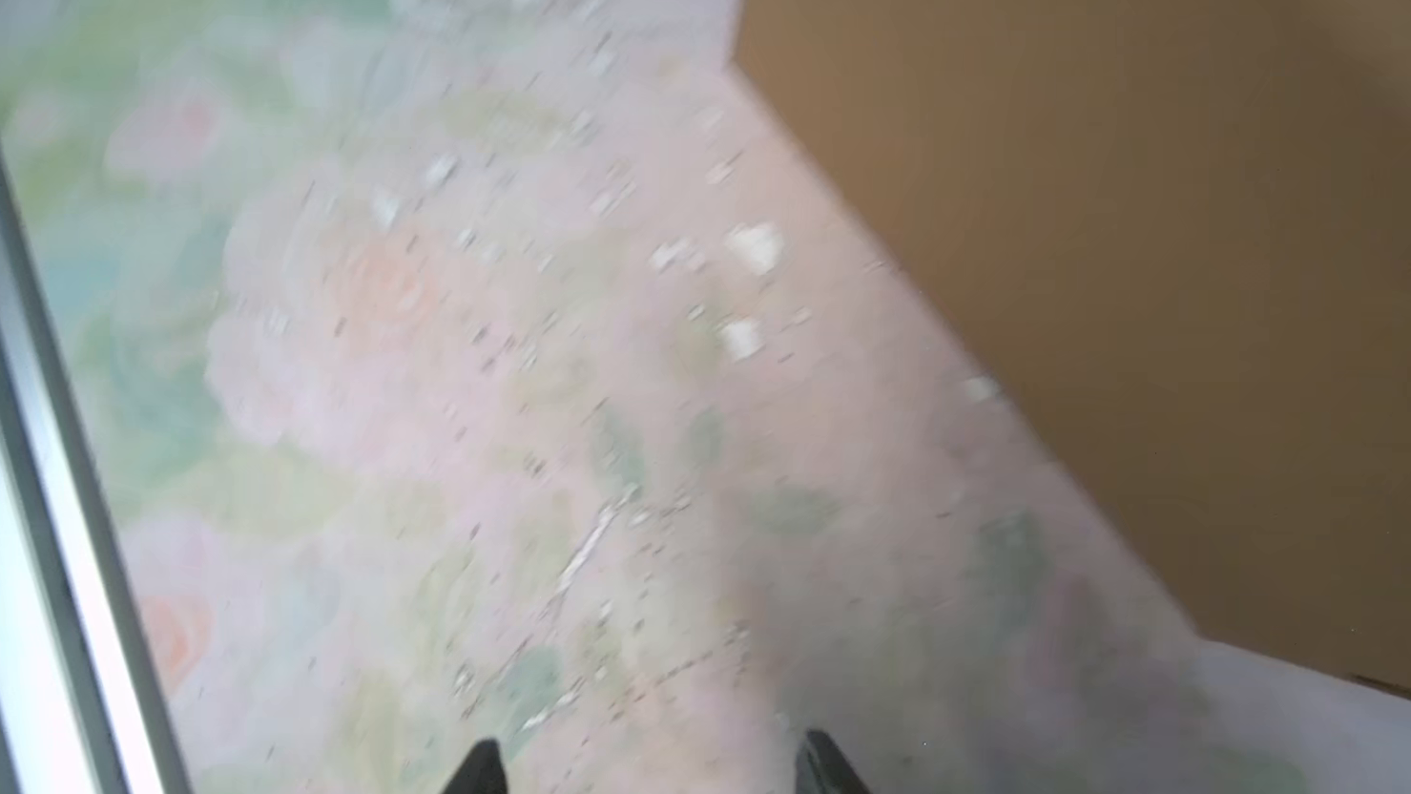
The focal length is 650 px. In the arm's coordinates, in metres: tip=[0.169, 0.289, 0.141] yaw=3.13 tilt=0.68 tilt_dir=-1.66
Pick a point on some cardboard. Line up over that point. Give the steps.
Cardboard: at (1192, 180)
Going straight down, the gripper lands at: (613, 641)
Offset right in the picture ≈ 0.124 m
Offset up in the picture ≈ 0.103 m
Picture right, in the arm's axes = (cos(yaw), sin(yaw)) = (cos(3.13), sin(3.13)) = (-1.000, 0.012)
Picture up, in the arm's axes = (-sin(yaw), cos(yaw)) = (-0.012, -1.000)
Move = offset right · picture right + offset up · picture up = 0.124 · (-1.000, 0.012) + 0.103 · (-0.012, -1.000) = (-0.125, -0.102) m
Goal = tip + move = (0.169, 0.289) + (-0.125, -0.102) = (0.044, 0.187) m
Distance to move = √((-0.125)² + (-0.102)²) = 0.161 m
Lined up to begin with (within 0.02 m)? 0.161 ≥ 0.02, so no
